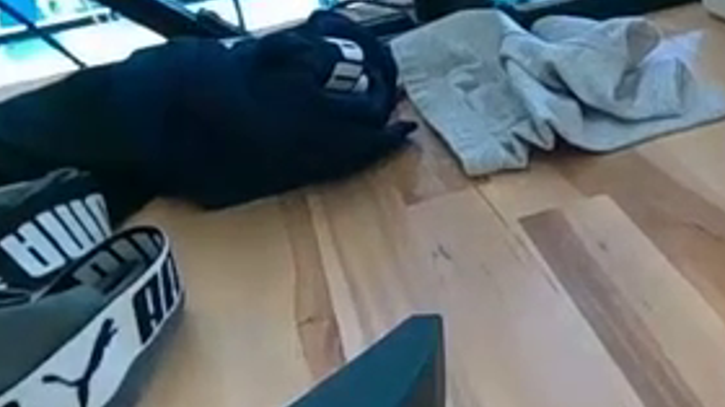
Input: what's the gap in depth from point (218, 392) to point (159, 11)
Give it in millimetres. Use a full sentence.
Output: Subtracting the depth of point (218, 392) from that of point (159, 11) gives 212 mm.
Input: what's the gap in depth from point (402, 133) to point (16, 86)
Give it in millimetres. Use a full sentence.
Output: Subtracting the depth of point (402, 133) from that of point (16, 86) gives 251 mm.
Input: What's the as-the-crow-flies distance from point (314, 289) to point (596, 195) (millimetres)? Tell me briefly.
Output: The distance separating point (314, 289) and point (596, 195) is roughly 137 mm.
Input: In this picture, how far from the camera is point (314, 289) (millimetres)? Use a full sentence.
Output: The distance from the camera to point (314, 289) comes out to 379 mm.
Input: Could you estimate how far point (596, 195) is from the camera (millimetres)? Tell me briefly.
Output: Point (596, 195) sits 386 mm from the camera.
